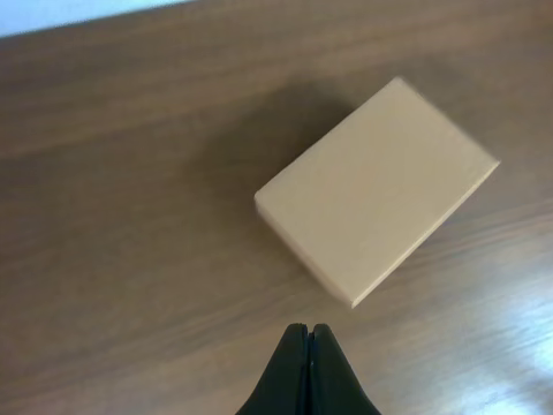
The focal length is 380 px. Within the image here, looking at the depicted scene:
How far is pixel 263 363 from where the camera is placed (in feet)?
1.413

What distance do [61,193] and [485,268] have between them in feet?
1.717

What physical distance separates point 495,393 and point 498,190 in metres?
0.255

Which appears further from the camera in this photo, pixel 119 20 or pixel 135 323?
pixel 119 20

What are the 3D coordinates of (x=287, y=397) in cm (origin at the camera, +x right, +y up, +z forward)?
(0.2, -3.1, 6.0)

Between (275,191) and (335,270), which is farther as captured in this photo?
(275,191)

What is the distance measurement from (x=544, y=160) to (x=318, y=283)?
35.5cm

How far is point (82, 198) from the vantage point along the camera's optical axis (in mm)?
458

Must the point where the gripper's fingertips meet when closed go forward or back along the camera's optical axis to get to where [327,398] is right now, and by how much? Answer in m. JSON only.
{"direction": "back", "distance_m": 0.035}

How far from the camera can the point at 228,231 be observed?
454 millimetres

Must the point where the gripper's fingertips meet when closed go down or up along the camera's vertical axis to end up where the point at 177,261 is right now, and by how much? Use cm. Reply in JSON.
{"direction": "down", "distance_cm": 2.8}

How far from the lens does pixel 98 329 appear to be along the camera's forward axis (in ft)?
1.423

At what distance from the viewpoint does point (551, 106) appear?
49.0cm

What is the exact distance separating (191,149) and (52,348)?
26.8 centimetres

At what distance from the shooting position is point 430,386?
42.9 cm

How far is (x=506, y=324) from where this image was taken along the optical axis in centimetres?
44.1

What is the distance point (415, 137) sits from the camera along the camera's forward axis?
0.368 m

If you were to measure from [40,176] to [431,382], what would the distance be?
0.520 meters

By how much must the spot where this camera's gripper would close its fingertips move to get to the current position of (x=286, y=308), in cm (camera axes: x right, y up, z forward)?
(0.4, -8.5, 34.6)

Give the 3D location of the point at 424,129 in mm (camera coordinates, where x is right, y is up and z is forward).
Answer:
(152, 80, 370)

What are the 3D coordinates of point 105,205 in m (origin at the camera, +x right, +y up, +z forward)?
(-0.197, 0.002, 0.457)

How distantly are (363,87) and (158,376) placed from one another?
1.408 feet

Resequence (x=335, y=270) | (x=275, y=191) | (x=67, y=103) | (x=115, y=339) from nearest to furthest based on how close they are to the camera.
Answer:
(x=335, y=270) < (x=275, y=191) < (x=115, y=339) < (x=67, y=103)

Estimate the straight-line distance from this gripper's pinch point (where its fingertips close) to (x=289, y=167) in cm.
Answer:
27.6

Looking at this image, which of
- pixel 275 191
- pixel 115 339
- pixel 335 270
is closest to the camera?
pixel 335 270

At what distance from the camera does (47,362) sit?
42.8 centimetres

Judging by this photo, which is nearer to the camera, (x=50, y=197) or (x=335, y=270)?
(x=335, y=270)
